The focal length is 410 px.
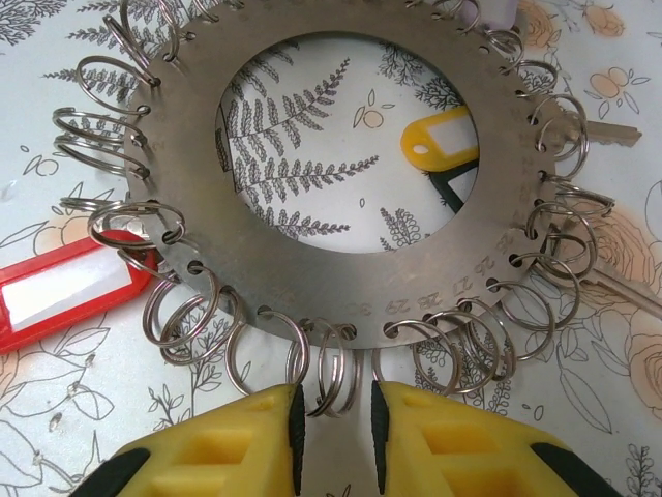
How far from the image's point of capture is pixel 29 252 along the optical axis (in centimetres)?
11.1

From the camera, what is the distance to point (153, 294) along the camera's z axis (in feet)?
0.36

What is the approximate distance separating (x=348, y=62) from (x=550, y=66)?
83 millimetres

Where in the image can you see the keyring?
(340,268)

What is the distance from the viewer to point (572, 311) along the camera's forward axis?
117mm

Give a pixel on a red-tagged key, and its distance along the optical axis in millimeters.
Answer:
[62,289], 105 millimeters

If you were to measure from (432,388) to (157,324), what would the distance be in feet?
0.25

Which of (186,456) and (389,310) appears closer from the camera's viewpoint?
(186,456)

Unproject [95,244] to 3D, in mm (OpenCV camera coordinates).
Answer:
(-65, -1, 109)

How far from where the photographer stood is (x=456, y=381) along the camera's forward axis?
112 millimetres

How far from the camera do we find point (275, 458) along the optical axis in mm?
60

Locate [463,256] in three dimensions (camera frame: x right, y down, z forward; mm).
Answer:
(39, 2, 121)

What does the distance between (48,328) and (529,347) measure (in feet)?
0.43

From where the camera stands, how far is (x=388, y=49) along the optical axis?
0.510 ft

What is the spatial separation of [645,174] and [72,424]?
0.20m

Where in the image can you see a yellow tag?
(439, 140)

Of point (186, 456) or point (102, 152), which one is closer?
point (186, 456)

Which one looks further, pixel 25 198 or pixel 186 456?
pixel 25 198

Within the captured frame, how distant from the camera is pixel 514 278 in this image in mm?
121

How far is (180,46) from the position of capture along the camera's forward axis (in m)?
0.14
